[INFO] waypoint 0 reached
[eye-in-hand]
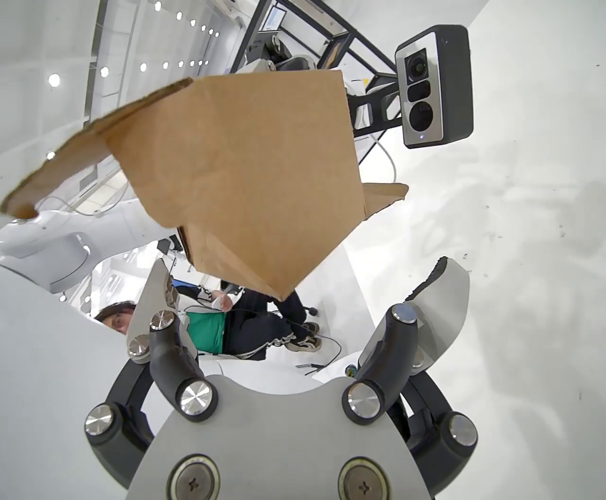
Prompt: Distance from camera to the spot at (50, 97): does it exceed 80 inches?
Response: yep

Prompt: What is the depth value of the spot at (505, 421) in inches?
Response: 7 inches

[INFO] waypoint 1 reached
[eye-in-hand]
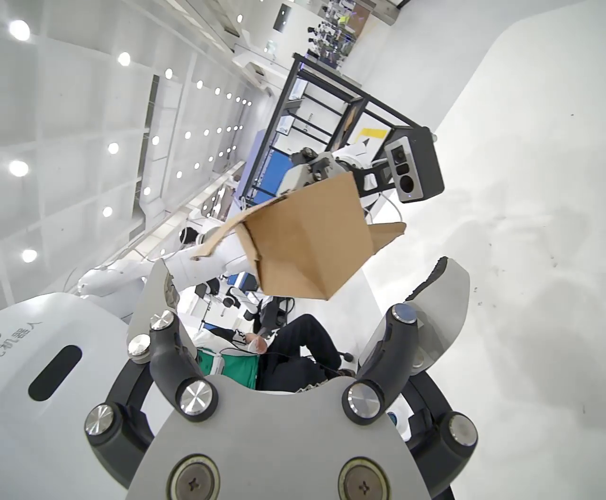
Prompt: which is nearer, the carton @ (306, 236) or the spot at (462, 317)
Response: the spot at (462, 317)

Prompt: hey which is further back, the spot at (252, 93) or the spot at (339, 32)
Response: the spot at (252, 93)

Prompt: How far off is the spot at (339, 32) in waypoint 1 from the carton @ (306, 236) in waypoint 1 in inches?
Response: 221 inches

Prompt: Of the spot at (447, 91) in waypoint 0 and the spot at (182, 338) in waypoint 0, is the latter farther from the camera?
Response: nope

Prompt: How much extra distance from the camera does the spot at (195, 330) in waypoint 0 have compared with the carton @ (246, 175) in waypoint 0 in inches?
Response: 47 inches

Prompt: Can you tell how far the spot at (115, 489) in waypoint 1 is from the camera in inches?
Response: 8 inches

